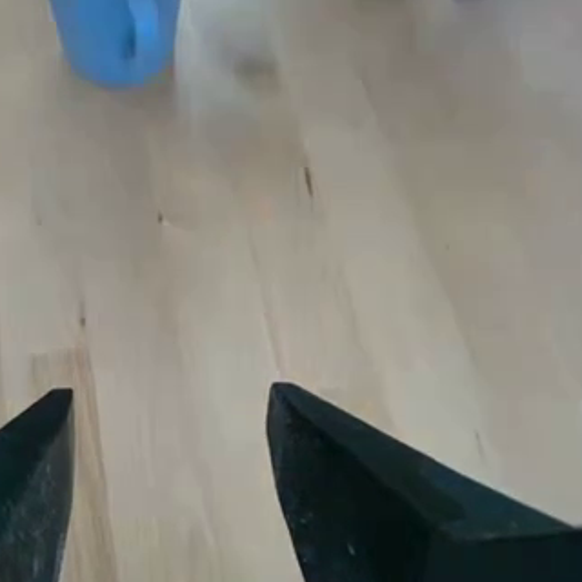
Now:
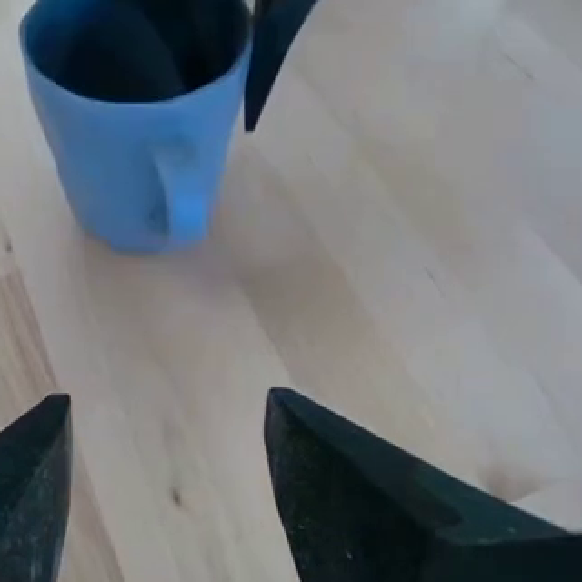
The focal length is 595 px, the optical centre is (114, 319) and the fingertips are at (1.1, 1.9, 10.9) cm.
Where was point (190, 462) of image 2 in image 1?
[206, 567]
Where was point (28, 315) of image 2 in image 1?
[90, 394]
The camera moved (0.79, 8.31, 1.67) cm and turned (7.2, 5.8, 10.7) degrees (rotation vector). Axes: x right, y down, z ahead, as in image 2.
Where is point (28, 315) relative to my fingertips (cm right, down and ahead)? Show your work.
Match in image 1: (90, 394)
Lens distortion: small
Corrected for the turn = (90, 394) rotated by (-7.2, -5.8, -10.7) degrees = (50, 481)
Parallax in y = 481 - 315 = 166 px
Pixels from centre = 481 - 319 = 162 px
Depth = (focal length * move down - pixels from centre * move ahead) / parallax = (595 * 8.31 - 162 * 1.67) / 166 = (4944.45 - 270.54) / 166 = 4673.91 / 166 = 28.2 cm
Right of the camera = (x - centre x) * depth / focal length = (28 - 114) * 28.2 / 595 = -4.1 cm
Down from the camera = (y - centre y) * depth / focal length = (315 - 319) * 28.2 / 595 = -0.2 cm
Offset = (right, down, depth) - fingertips = (-4.1, -0.2, 28.2) - (1.1, 1.9, 10.9) = (-5.2, -2.1, 17.3) cm
Between the fingers? no
